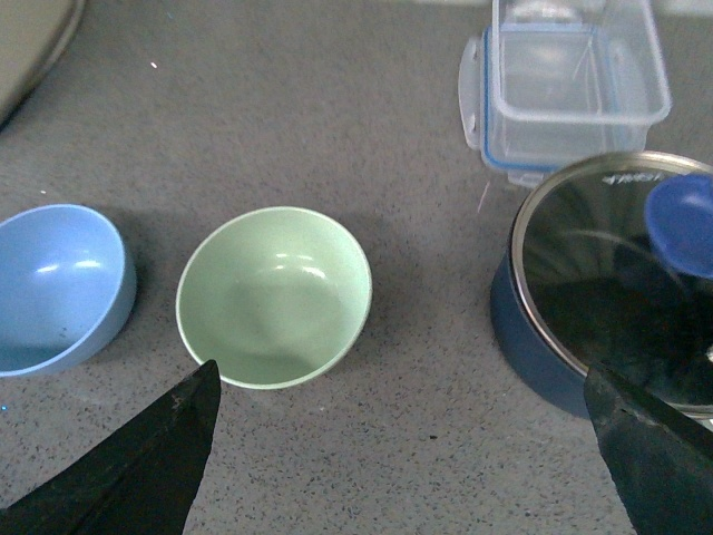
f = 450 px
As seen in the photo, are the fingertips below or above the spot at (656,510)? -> above
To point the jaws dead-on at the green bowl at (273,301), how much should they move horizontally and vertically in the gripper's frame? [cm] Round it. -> left 8 cm, then down 13 cm
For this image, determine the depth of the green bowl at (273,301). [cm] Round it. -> 36 cm
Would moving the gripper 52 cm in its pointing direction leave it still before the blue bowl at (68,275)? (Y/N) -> N
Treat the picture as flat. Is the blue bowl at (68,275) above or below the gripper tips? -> above
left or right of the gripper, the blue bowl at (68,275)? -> left
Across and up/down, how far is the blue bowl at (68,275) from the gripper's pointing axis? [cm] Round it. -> left 25 cm, then down 12 cm
